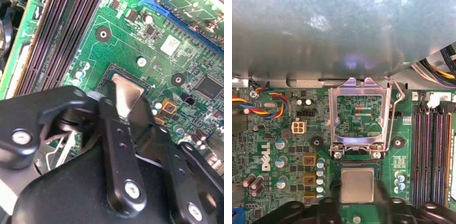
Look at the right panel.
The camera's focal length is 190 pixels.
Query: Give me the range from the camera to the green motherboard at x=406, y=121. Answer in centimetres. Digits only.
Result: 17.3
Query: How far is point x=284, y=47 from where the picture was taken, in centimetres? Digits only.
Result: 7.5
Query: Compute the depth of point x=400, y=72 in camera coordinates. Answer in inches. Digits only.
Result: 7.0
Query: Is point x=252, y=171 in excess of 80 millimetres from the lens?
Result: yes
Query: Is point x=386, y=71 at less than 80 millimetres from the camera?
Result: no
